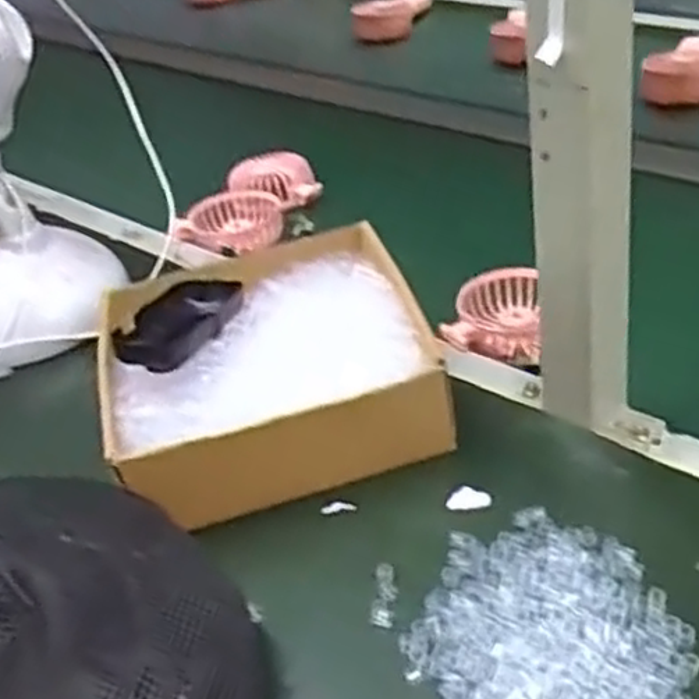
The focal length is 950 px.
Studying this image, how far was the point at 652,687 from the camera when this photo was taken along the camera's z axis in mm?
438

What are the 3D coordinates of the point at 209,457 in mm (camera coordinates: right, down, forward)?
(-82, 64, 567)

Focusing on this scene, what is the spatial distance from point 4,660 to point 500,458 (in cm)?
29.8

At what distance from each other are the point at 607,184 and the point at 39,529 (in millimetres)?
374

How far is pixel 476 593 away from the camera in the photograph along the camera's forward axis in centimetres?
50.2

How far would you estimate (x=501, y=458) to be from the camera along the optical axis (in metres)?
0.59

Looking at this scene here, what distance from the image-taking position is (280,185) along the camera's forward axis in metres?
0.97

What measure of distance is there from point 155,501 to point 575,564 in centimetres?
24.3

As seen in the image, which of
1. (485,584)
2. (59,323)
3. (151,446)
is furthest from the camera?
(59,323)

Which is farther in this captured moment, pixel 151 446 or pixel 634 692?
pixel 151 446

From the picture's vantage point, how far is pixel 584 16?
0.46m

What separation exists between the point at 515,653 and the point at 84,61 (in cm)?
56.5

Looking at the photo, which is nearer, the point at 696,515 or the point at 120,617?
the point at 120,617

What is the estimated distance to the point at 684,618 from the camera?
1.547 feet

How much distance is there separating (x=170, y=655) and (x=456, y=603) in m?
0.15

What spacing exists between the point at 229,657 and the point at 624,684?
0.19 meters

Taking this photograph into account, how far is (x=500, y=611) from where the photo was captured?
0.49 metres

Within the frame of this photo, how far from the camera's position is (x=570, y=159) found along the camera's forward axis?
1.653 feet

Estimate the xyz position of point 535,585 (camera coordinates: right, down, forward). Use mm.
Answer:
(98, 124, 495)

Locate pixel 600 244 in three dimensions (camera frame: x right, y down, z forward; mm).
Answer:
(143, -60, 533)

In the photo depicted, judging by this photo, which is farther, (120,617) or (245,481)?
(245,481)

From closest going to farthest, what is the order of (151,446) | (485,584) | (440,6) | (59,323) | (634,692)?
(634,692)
(485,584)
(151,446)
(59,323)
(440,6)

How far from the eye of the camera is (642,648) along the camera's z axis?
45.5cm
